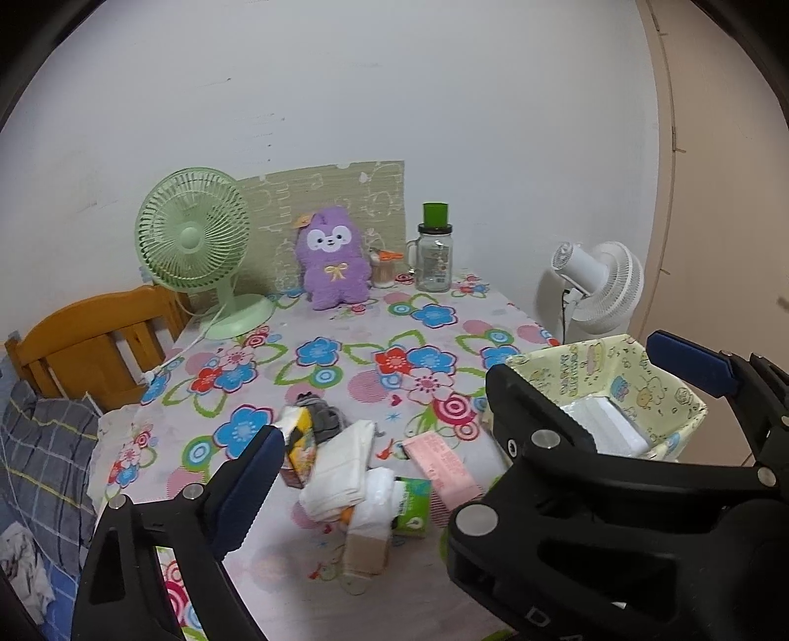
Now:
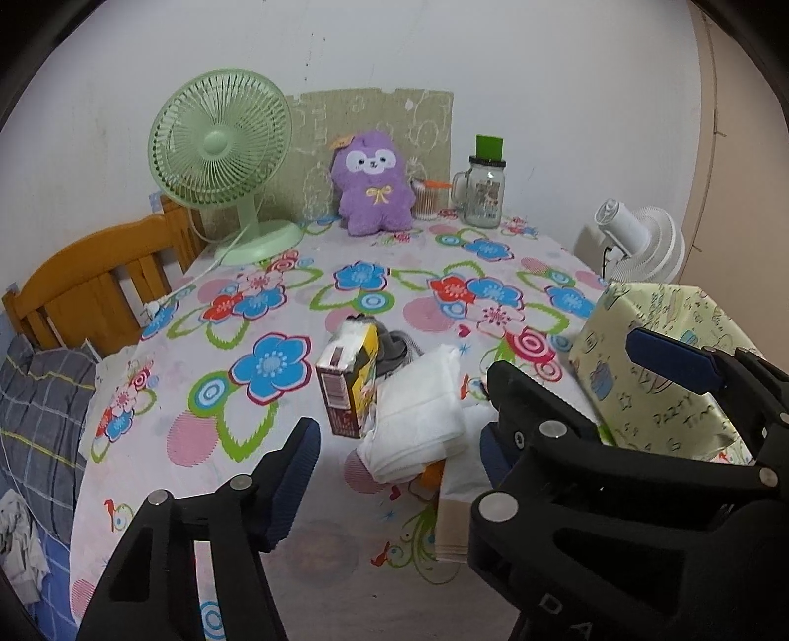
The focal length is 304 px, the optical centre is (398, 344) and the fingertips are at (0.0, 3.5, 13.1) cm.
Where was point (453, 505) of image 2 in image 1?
[356, 538]
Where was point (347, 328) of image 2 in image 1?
[286, 412]
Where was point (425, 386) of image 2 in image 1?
[341, 453]
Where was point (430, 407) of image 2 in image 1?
[342, 469]
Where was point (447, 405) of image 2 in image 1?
[352, 468]
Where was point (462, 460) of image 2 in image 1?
[364, 507]
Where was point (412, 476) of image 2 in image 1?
[335, 517]
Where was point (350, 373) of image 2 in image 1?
[287, 446]
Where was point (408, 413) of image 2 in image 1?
[329, 472]
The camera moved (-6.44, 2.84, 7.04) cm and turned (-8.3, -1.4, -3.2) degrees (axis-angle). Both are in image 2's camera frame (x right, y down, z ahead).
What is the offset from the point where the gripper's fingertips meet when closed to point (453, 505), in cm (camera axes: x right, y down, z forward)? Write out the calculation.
Match in image 1: (356, 538)
Lens distortion: too large to triangulate
Depth ≈ 14.6 cm
Right of the camera ≈ 3.0 cm
Down from the camera ≈ 8.7 cm
Offset = (right, down, depth) - fingertips = (3.0, 8.7, 14.6) - (0.0, 3.5, 13.1) = (3.0, 5.2, 1.5) cm
Would closing now pinch that exact spot? no
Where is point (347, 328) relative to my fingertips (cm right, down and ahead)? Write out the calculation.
Match in image 1: (286, 412)
Lens distortion: too large to triangulate
Depth ≈ 19.8 cm
Right of the camera = (x - centre x) · depth / focal length = (347 - 398) · 19.8 / 304 = -3.3 cm
Down from the camera = (y - centre y) · depth / focal length = (328 - 344) · 19.8 / 304 = -1.0 cm
Offset = (right, down, depth) - fingertips = (-3.3, -1.0, 19.8) - (0.0, 3.5, 13.1) = (-3.3, -4.5, 6.7) cm
Would closing now pinch that exact spot? no
